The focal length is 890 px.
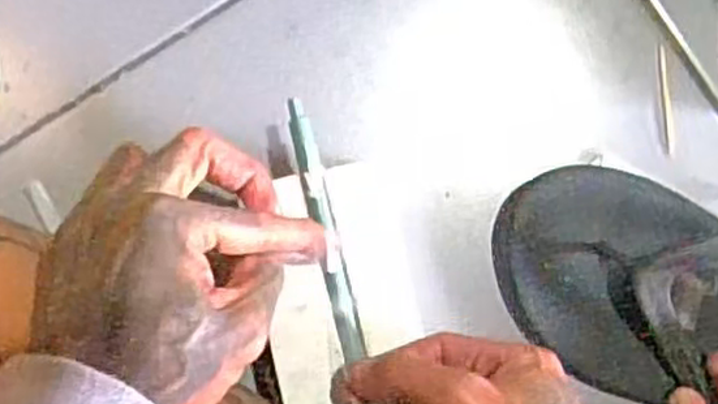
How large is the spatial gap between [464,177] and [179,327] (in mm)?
196

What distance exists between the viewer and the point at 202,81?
0.455 metres

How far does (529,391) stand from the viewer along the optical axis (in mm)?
357

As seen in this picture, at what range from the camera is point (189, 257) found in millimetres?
333

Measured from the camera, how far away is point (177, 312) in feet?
1.076

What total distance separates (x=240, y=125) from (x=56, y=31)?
0.103 metres

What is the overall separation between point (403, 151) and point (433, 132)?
0.020 m

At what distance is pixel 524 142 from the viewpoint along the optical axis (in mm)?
474

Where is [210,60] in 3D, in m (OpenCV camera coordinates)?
(-0.076, -0.073, 0.456)

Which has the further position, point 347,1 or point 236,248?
point 347,1

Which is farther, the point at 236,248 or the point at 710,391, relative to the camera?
the point at 710,391

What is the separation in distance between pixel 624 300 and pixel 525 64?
0.443 feet

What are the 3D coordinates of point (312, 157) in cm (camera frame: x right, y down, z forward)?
(-2.2, -2.1, 41.5)

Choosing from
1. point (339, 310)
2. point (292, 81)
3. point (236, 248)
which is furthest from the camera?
point (292, 81)

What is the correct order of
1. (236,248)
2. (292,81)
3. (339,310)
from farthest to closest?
(292,81) → (339,310) → (236,248)

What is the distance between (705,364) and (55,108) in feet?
1.149

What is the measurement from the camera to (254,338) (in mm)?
345

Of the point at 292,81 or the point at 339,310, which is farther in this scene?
the point at 292,81

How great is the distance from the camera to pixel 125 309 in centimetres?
32.1

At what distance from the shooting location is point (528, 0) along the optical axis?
0.474m

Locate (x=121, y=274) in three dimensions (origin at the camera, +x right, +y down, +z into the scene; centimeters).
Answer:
(-8.6, 2.6, 32.4)

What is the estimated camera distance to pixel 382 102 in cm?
46.7

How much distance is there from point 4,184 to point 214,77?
11.4 centimetres
